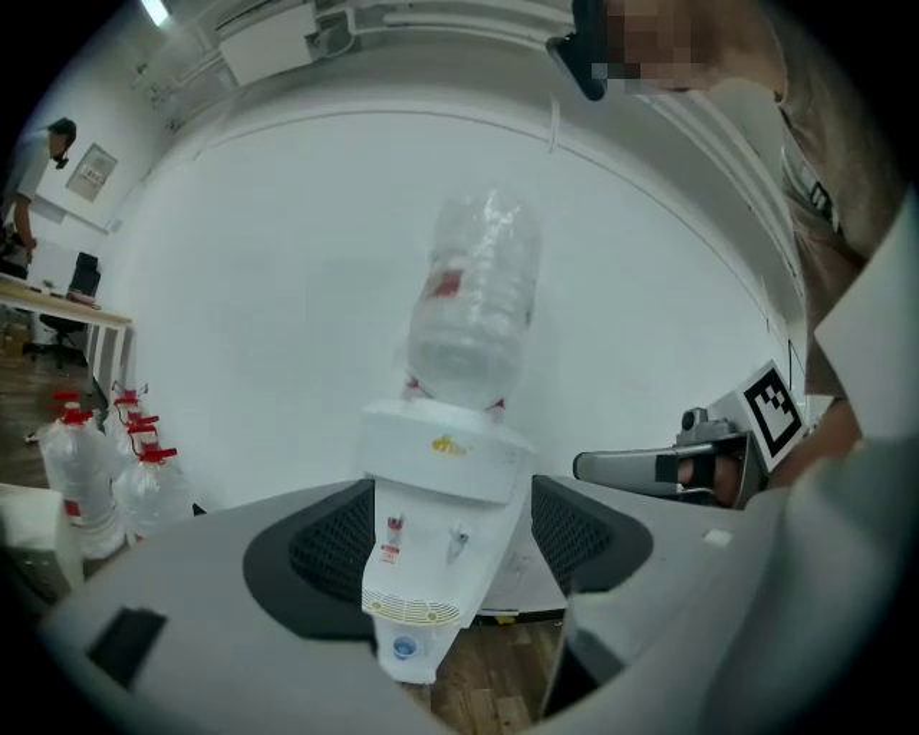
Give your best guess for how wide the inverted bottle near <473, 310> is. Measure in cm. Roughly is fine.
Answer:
Close to 23 cm.
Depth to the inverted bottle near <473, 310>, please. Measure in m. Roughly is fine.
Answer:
I'd say 0.37 m.
